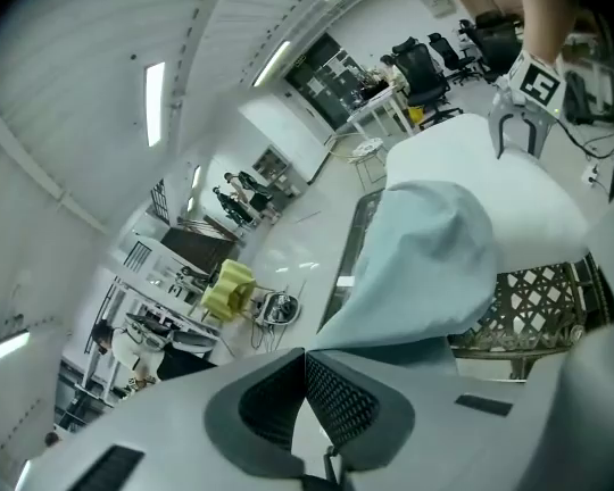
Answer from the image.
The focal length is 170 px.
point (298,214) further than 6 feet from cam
yes

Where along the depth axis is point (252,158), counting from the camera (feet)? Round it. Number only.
13

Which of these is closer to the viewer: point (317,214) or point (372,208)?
point (372,208)

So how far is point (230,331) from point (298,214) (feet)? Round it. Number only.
8

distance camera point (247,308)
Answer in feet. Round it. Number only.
8

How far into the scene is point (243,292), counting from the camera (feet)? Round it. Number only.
7

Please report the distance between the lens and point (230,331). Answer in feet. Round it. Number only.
8

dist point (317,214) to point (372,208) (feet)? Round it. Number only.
7

